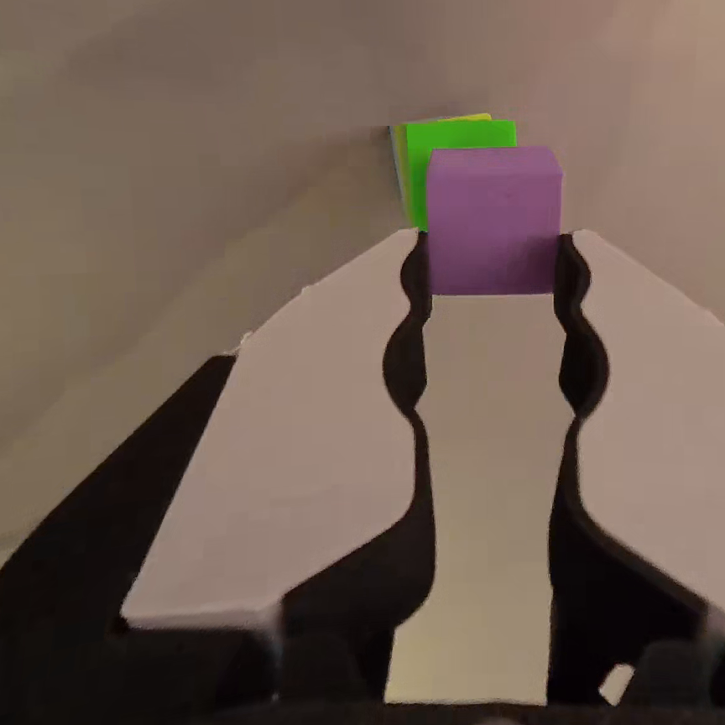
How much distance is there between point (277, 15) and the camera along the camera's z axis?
209mm

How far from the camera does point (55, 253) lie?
23.9cm

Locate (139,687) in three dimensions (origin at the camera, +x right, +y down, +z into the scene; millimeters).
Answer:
(-17, 27, 65)

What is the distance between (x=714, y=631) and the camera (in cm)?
6.0

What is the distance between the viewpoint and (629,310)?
0.316 ft

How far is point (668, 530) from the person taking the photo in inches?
2.65

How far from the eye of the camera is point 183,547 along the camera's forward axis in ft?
0.246

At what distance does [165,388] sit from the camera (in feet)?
0.835

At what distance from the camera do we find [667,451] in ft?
0.247

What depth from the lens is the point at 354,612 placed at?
0.073m
